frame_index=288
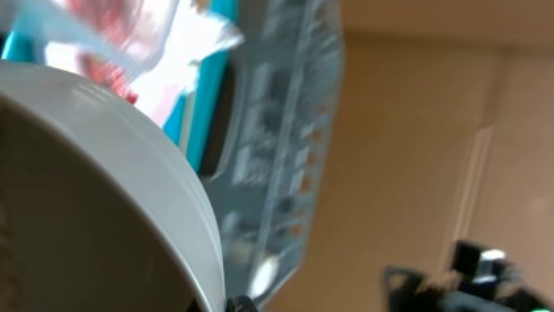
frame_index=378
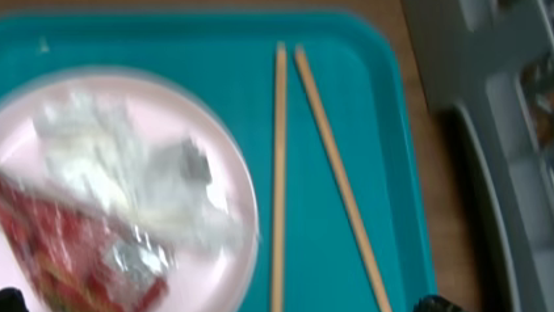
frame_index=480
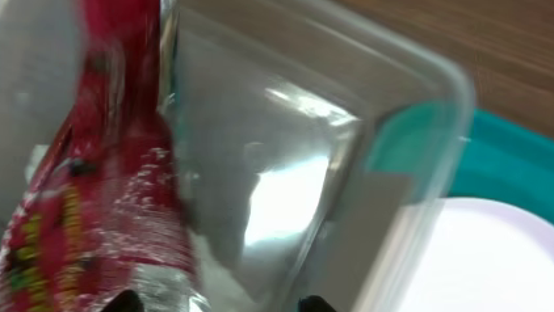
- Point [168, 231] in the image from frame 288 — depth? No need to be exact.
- ~7 centimeters
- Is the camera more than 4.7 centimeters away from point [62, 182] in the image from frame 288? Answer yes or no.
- yes
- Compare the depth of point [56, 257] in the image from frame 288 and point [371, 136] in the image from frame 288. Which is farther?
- point [371, 136] in the image from frame 288
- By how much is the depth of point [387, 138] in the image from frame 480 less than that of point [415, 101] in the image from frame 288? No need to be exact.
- 83 centimeters
